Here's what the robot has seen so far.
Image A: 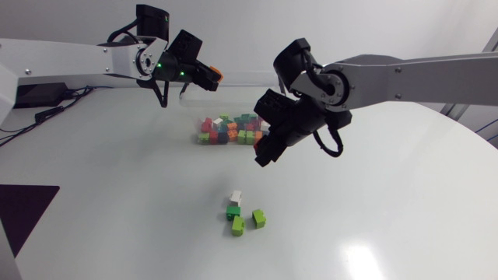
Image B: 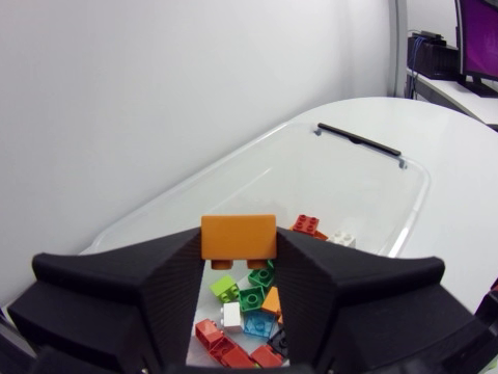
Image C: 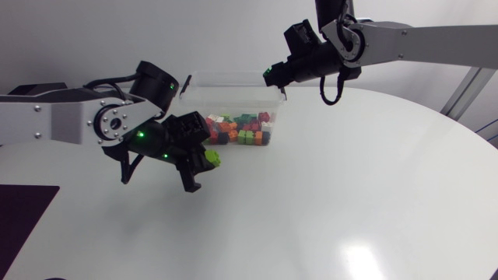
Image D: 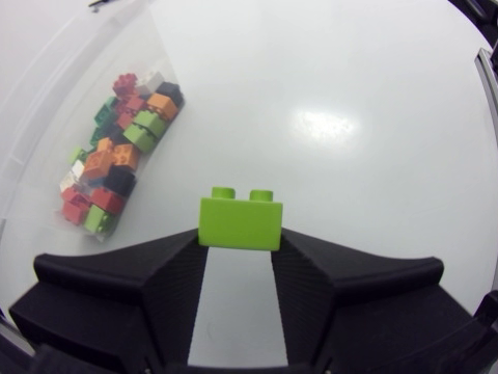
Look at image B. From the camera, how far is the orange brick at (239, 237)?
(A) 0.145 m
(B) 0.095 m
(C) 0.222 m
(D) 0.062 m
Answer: B
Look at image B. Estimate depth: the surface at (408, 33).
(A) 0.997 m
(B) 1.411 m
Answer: A
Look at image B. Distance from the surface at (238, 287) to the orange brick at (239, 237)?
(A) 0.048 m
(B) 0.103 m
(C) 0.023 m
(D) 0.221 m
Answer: D
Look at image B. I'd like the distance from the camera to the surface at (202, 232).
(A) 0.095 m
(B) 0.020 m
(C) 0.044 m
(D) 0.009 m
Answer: A
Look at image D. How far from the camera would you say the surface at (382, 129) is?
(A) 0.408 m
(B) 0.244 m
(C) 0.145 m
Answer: B
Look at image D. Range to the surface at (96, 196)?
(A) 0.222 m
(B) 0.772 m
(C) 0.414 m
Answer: A
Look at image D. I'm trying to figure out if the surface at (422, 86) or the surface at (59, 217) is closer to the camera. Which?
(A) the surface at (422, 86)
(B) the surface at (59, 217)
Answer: B
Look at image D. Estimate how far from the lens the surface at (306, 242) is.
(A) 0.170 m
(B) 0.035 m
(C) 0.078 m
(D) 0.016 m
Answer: C
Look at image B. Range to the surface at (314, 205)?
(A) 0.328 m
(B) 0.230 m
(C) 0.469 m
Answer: A
